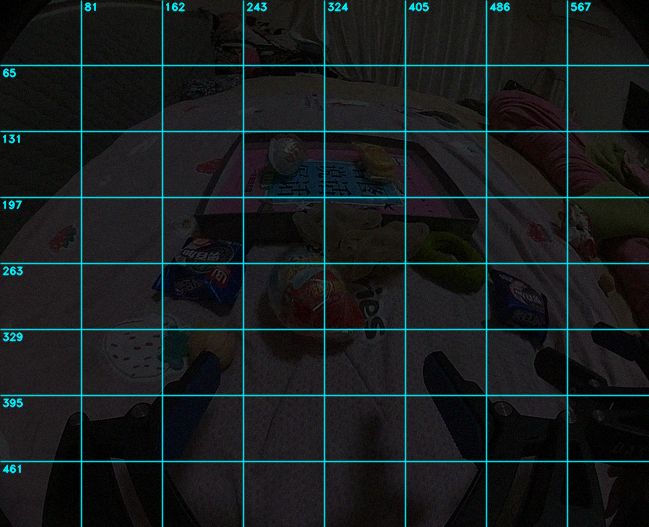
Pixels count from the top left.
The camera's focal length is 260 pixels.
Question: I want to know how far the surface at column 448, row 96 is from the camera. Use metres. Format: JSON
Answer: {"estimate_m": 2.162}

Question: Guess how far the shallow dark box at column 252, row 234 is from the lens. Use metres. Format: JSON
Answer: {"estimate_m": 0.249}

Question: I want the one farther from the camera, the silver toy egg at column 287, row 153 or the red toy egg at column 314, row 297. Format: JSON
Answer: {"estimate": "silver toy egg"}

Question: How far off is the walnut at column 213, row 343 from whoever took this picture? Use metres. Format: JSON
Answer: {"estimate_m": 0.148}

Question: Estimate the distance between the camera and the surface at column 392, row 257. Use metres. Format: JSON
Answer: {"estimate_m": 0.197}

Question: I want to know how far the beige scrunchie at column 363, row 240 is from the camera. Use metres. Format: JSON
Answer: {"estimate_m": 0.182}

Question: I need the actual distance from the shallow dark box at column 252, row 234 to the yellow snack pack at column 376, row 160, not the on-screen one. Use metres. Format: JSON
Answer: {"estimate_m": 0.197}

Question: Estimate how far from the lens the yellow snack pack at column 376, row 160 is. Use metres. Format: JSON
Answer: {"estimate_m": 0.331}

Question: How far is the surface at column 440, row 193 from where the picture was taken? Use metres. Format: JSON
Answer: {"estimate_m": 0.333}

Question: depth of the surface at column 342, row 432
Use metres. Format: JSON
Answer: {"estimate_m": 0.129}

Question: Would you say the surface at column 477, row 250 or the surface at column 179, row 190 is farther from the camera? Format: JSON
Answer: {"estimate": "surface at column 179, row 190"}

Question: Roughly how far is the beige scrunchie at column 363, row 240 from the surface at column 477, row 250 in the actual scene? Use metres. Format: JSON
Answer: {"estimate_m": 0.169}

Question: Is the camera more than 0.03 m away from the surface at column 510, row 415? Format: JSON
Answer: {"estimate": true}

